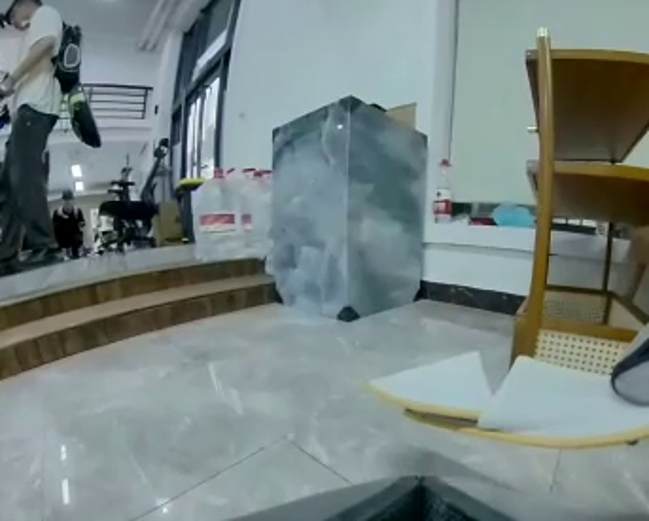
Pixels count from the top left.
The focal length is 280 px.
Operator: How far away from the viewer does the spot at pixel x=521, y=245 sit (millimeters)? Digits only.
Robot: 1006
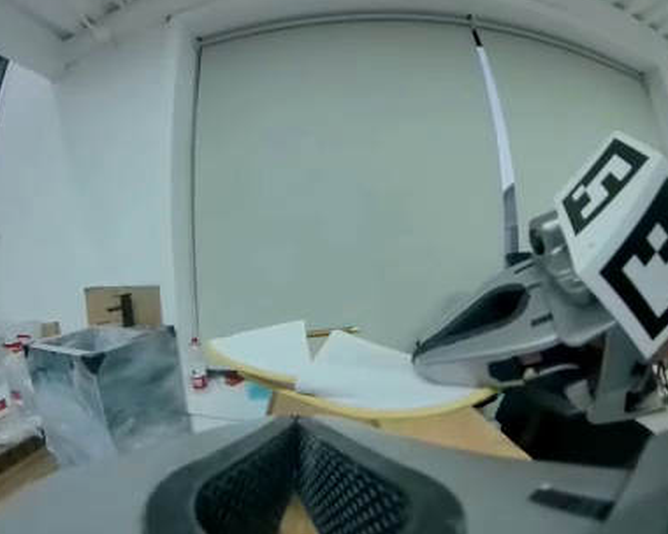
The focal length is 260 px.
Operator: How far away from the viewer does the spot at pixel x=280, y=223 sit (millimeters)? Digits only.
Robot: 1330
